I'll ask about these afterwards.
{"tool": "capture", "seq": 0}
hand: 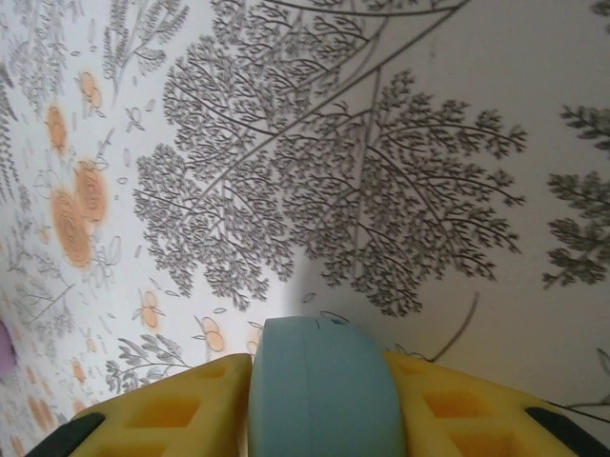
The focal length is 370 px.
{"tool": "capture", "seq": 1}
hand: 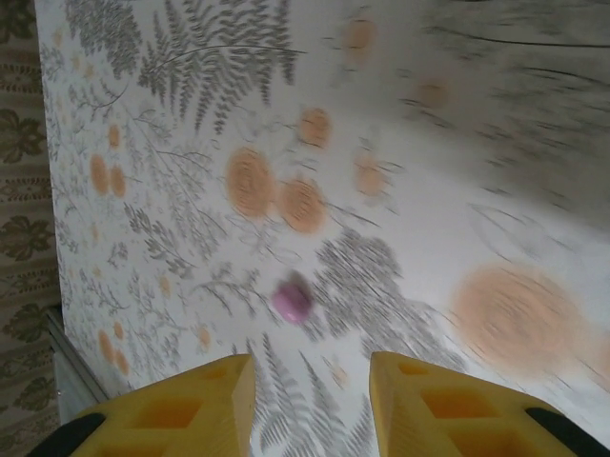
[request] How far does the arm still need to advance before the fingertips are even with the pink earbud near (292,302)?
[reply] 91 mm
